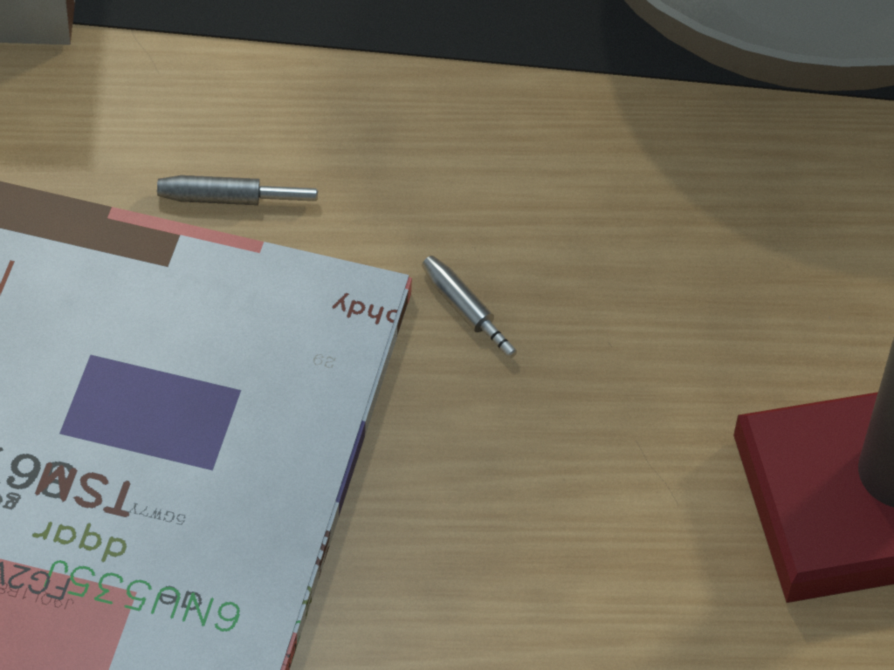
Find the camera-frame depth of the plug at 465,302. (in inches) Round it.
35 inches.
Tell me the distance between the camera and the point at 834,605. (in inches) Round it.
33 inches.
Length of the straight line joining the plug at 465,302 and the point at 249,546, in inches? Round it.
4 inches.
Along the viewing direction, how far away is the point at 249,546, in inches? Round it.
33 inches.
